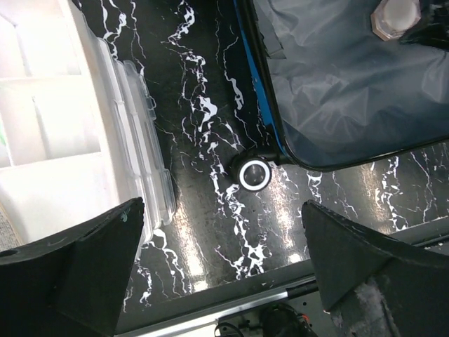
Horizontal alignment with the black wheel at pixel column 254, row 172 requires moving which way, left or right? Right, as far as I can tell.
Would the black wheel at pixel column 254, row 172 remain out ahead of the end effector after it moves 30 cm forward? no
